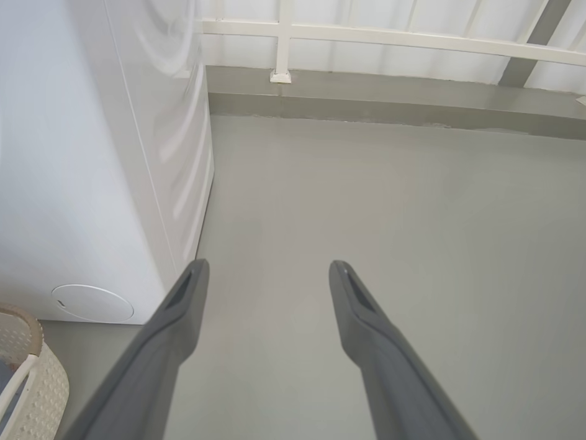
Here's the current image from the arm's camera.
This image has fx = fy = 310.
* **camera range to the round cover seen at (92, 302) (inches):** 15.1
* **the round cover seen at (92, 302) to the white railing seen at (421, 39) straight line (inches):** 46.2
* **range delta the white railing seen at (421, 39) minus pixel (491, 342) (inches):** 21.2
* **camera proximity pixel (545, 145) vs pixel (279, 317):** pixel (279, 317)
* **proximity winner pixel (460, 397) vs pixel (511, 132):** pixel (460, 397)
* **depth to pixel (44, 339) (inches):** 16.3
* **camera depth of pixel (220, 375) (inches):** 16.5
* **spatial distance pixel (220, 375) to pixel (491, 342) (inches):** 17.3
